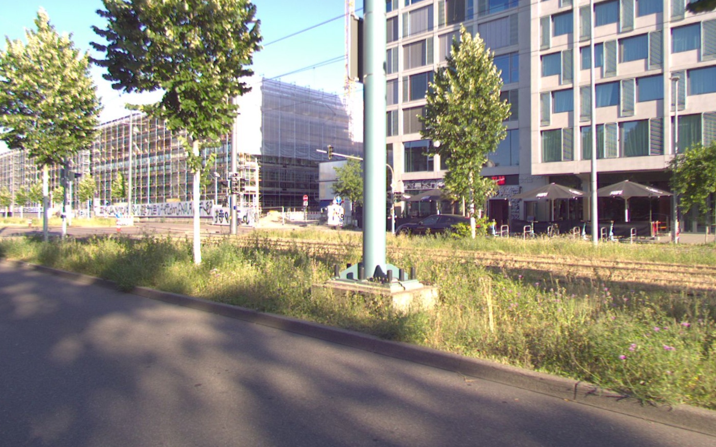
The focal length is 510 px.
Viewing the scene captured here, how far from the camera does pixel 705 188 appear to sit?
24817 mm

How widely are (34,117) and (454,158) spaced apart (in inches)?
596

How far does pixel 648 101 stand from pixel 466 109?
22.0 meters

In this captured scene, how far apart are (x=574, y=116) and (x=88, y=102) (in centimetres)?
3124

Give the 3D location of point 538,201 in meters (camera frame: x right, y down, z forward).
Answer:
(14.39, -1.68, 40.04)

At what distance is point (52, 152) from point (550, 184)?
30.8 m

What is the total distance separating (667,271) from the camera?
34.1 ft

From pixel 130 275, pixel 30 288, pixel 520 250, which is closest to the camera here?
pixel 130 275

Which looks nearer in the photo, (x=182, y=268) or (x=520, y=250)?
(x=182, y=268)

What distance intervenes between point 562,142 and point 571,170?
2.21 metres

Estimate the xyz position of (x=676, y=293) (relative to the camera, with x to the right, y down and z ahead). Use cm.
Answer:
(433, 92, 686)

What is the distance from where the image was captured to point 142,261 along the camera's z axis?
994cm

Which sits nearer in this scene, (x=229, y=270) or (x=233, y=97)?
(x=229, y=270)

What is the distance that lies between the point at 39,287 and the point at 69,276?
0.97 metres

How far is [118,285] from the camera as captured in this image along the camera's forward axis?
914 centimetres

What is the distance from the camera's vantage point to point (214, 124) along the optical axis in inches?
408

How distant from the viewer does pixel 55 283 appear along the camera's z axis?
10609mm

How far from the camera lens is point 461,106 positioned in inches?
703

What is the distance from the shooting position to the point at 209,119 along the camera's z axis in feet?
34.3

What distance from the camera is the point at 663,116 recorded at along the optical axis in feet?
106

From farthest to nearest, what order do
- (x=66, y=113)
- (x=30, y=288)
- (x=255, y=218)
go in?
1. (x=255, y=218)
2. (x=66, y=113)
3. (x=30, y=288)

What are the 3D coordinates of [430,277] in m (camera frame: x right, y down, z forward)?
(1.20, 0.85, 8.38)

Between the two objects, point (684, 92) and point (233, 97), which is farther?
point (684, 92)
